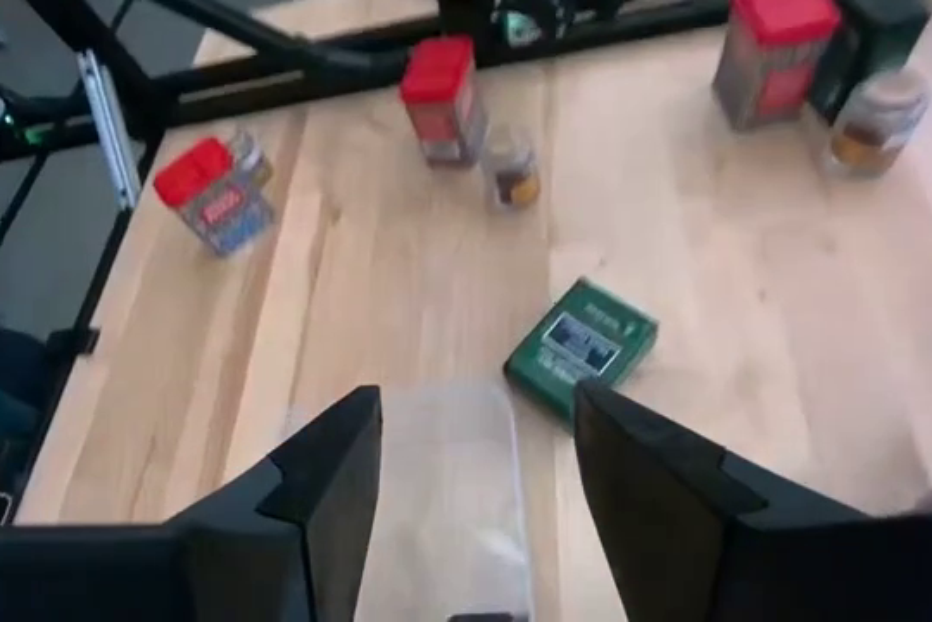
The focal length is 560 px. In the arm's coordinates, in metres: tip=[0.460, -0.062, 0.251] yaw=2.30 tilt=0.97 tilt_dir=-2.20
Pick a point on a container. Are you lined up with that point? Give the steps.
Container: at (780, 31)
Going straight down, the gripper lands at: (568, 580)
Error right in the image ≈ 0.178 m
Error up in the image ≈ 0.293 m
Image right, in the arm's axes = (cos(yaw), sin(yaw)) = (cos(2.30), sin(2.30)) = (-0.666, 0.746)
Image up, in the arm's axes = (-sin(yaw), cos(yaw)) = (-0.746, -0.666)
Move = error right * image right + error up * image up = 0.178 * (-0.666, 0.746) + 0.293 * (-0.746, -0.666) = (-0.337, -0.062) m
New position = tip + move = (0.460, -0.062) + (-0.337, -0.062) = (0.123, -0.124) m
Distance to move = sqrt((-0.337)^2 + (-0.062)^2) = 0.343 m
Lined up (within 0.02 m)? 0.343 >= 0.02, so no
